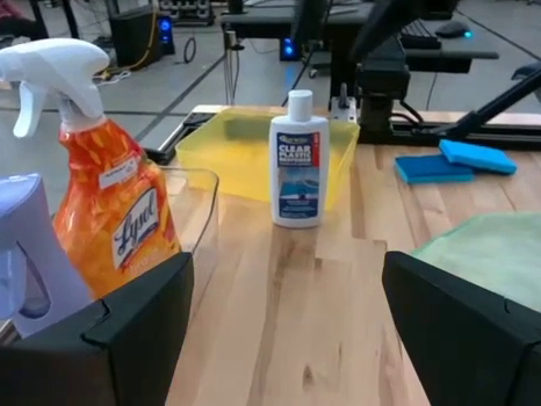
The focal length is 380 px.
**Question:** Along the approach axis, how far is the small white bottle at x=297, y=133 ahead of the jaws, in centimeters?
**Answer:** 33.3cm ahead.

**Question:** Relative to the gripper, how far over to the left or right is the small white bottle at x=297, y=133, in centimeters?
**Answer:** Roughly 3.6cm right for the small white bottle at x=297, y=133.

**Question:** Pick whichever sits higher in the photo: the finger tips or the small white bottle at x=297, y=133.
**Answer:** The small white bottle at x=297, y=133 is higher in the photo.

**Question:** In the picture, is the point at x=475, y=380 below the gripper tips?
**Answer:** Yes.

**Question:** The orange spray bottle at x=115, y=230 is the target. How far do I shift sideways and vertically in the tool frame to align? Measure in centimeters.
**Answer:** Aligning the claw with the orange spray bottle at x=115, y=230 in the end effector's frame takes 12.8cm left and 7.4cm down.

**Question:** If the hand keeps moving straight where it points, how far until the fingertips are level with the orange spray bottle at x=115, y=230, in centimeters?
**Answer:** The orange spray bottle at x=115, y=230: 18.8cm.

